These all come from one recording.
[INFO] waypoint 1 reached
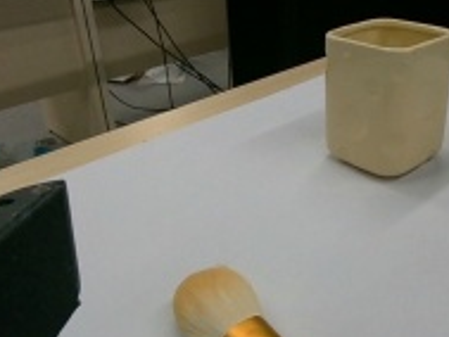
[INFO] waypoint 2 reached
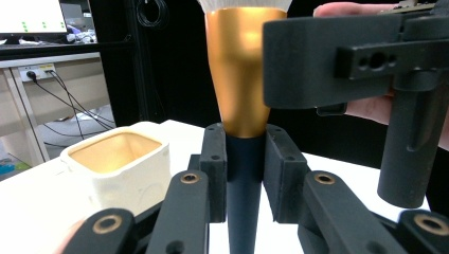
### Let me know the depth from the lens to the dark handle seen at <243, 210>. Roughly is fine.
Around 9cm

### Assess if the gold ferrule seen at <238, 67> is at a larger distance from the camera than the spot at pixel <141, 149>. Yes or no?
No

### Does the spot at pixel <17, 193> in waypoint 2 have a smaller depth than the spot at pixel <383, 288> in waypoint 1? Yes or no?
No

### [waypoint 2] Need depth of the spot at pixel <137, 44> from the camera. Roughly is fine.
Around 120cm

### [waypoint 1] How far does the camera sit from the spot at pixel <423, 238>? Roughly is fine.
Around 34cm

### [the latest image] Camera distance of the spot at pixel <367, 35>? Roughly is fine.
Around 7cm

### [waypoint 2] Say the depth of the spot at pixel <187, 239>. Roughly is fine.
Around 4cm

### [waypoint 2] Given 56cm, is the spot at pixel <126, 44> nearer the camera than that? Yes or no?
No

